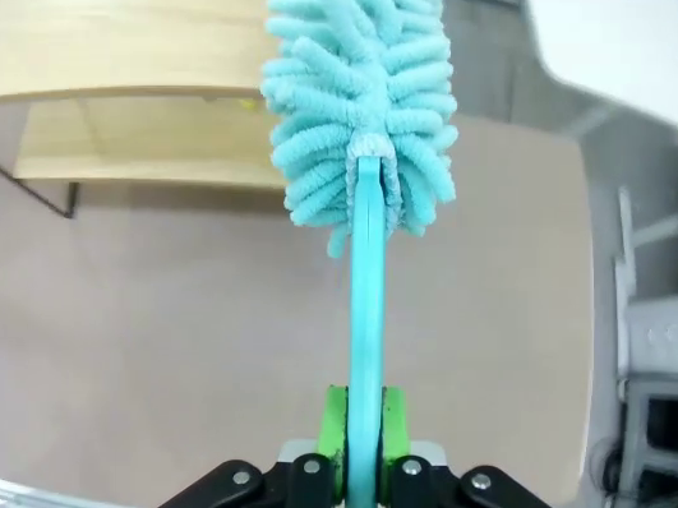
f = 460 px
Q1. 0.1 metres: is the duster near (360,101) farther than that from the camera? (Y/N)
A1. Y

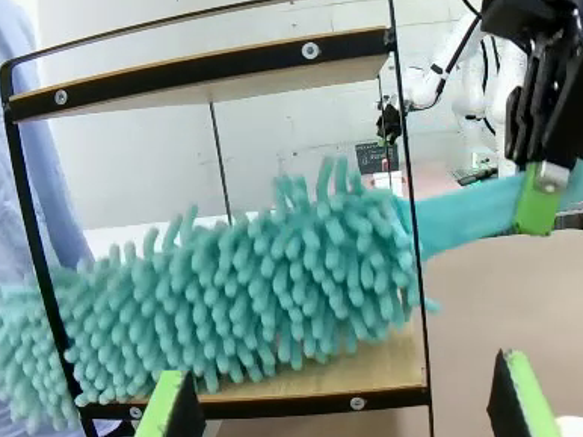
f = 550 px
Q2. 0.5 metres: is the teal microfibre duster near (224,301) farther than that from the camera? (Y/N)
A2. N

